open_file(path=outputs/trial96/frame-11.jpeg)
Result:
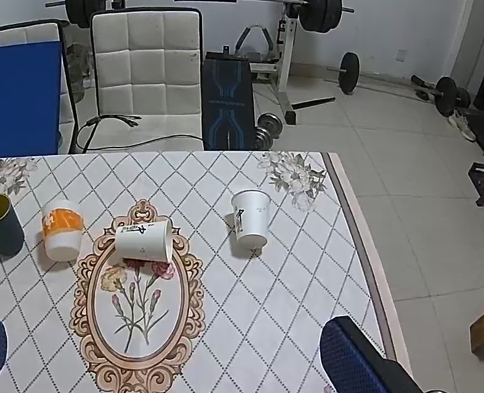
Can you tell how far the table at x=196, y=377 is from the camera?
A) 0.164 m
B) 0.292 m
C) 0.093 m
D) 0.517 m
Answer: D
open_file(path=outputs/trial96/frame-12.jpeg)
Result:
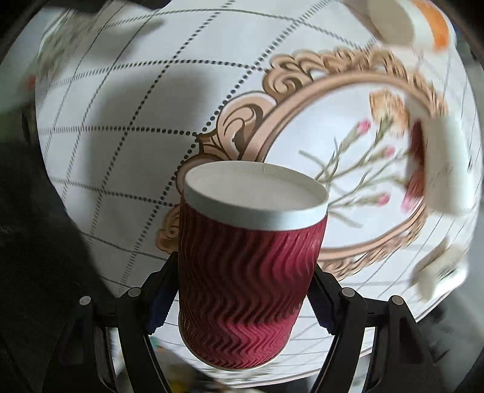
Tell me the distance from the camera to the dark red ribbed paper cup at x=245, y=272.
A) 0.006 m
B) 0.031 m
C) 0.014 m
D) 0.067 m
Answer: D
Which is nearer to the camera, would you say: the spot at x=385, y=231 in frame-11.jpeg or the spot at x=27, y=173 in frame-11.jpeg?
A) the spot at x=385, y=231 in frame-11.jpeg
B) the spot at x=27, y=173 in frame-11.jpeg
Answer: B
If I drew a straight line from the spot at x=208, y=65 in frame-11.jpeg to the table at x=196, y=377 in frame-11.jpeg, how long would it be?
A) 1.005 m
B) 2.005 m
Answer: B
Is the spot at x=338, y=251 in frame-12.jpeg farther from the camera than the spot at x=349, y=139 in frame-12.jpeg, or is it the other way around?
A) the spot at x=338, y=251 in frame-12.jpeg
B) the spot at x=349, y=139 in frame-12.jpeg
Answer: A
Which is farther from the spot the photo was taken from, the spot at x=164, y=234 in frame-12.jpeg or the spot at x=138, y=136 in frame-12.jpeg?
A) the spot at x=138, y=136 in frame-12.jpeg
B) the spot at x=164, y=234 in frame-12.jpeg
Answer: B
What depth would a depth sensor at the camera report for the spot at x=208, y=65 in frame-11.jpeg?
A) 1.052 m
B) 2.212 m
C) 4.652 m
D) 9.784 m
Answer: B
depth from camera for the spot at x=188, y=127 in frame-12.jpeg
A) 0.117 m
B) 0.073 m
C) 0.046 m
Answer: A
